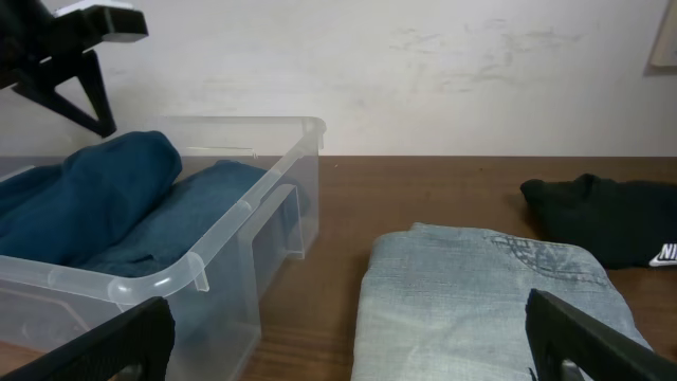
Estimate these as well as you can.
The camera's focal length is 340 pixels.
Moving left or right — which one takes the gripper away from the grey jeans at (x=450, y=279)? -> left
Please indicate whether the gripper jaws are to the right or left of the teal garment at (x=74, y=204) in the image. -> right
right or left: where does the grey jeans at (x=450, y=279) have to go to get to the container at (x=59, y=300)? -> left
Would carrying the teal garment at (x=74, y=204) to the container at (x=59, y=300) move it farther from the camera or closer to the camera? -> closer
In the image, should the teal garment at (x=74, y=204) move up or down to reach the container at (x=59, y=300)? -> down
